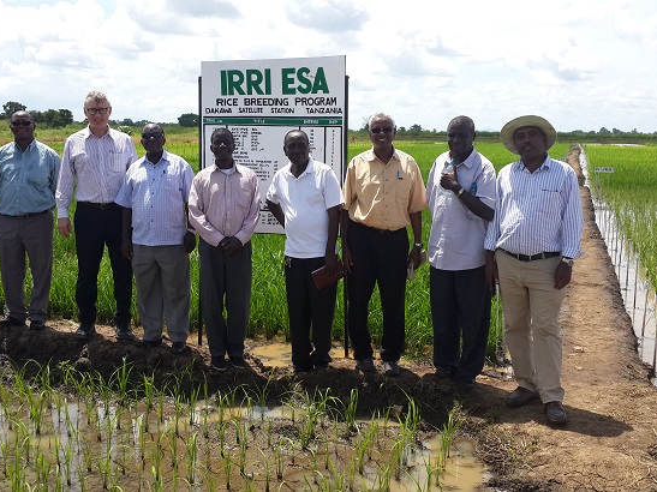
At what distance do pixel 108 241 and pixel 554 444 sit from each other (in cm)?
345

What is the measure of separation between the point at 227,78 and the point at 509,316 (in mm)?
2930

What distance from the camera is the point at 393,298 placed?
508 cm

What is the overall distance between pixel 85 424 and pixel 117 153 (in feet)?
6.70

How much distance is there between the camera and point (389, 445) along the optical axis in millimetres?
4350

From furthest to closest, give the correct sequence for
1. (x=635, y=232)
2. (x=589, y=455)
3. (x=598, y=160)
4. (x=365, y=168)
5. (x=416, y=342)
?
(x=598, y=160), (x=635, y=232), (x=416, y=342), (x=365, y=168), (x=589, y=455)

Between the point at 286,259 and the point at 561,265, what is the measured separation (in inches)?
70.5

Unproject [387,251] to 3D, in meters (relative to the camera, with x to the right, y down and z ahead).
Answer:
(0.39, 0.04, 4.93)

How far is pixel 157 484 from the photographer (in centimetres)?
359

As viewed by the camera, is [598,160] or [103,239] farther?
[598,160]

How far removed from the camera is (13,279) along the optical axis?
19.1 ft

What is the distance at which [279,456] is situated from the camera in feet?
12.9

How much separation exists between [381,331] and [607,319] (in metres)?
2.53

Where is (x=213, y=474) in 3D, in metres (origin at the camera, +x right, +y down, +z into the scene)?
(-0.62, 1.23, 3.97)

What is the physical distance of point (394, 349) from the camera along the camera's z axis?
17.2 feet

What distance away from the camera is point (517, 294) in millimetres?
4584

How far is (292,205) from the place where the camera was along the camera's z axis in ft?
16.1

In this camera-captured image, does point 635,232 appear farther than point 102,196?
Yes

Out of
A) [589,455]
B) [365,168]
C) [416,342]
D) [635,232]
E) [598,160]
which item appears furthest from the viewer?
[598,160]

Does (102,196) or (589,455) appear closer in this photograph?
(589,455)

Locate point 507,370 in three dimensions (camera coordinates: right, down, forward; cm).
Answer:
(135, 94, 567)

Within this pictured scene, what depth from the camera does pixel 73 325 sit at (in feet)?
21.0

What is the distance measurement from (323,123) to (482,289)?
179 cm
